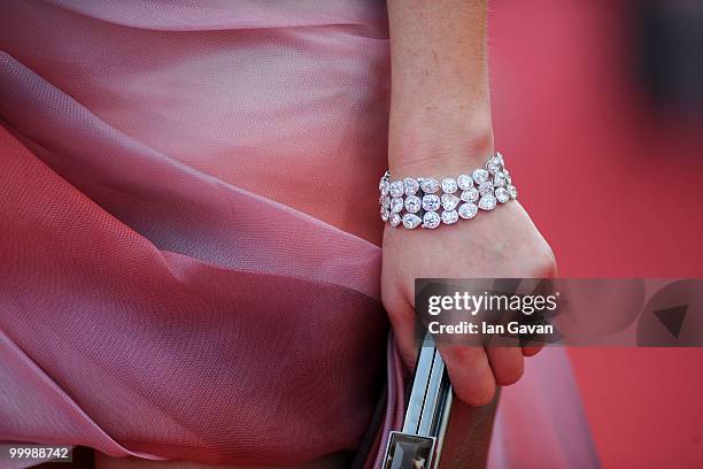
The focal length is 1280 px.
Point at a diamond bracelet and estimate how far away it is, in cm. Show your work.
Position in the image: (445, 195)
Opposite edges: (380, 208), (511, 183)
Apparent span = √((511 − 380)² + (208 − 183)²) = 133 px
Actual span ≈ 6.7 cm
Distance from the camera = focal length × actual span / apparent span = 1280 × 6.7 / 133 = 64.5 cm
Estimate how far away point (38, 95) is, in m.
0.635
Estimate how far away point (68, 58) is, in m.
0.642
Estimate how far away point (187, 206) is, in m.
0.645
